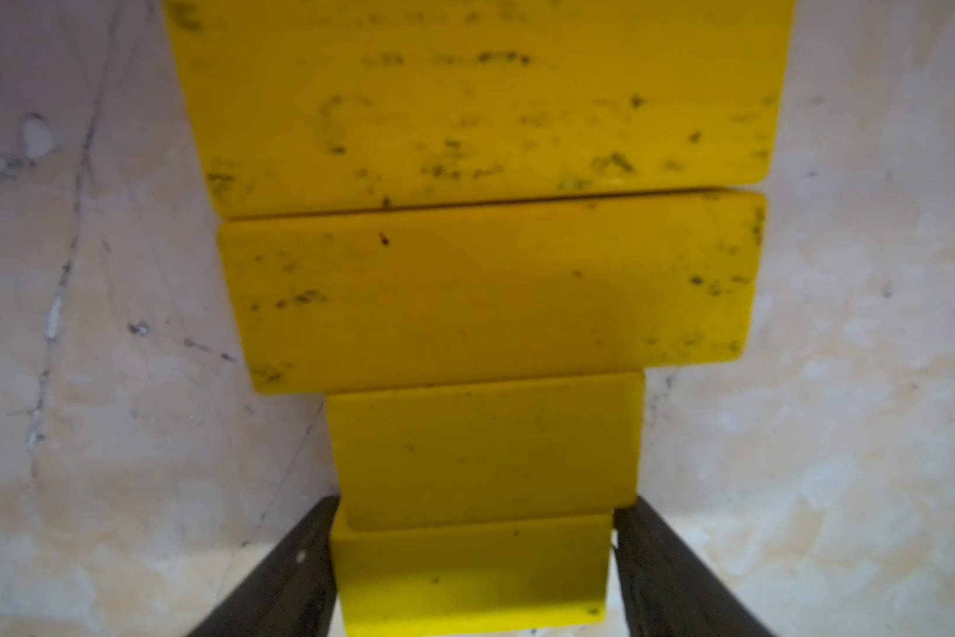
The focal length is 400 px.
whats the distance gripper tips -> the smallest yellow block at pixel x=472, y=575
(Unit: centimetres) 1.2 cm
